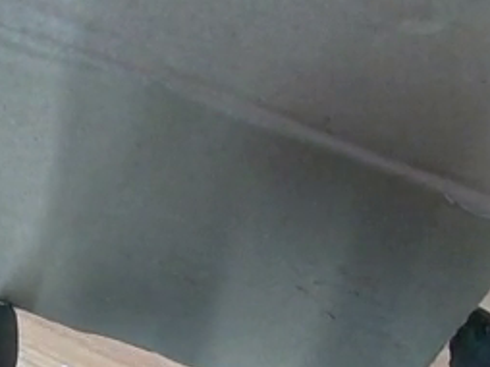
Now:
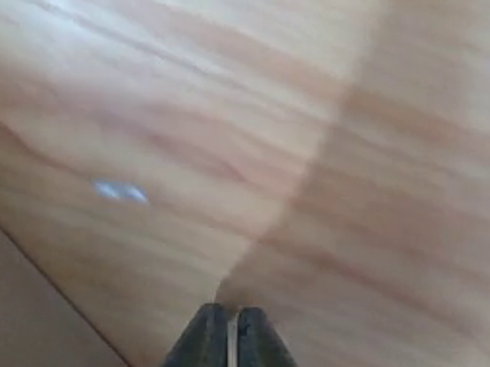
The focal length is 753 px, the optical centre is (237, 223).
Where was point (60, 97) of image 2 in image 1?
out of view
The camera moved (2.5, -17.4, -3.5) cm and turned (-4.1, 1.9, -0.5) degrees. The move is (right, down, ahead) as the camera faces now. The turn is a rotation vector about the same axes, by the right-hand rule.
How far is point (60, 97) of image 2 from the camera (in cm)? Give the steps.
In image 1: out of view, so can't triangulate
Estimated depth ≈ 13.3 cm
